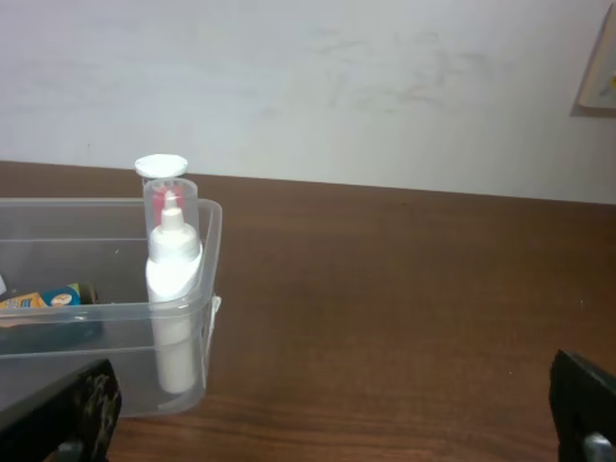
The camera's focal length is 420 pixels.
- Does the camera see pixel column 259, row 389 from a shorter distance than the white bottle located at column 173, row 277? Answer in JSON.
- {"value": false}
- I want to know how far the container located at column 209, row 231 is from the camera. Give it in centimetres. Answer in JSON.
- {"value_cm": 28.6}
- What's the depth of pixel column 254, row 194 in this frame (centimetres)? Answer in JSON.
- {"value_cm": 58.1}
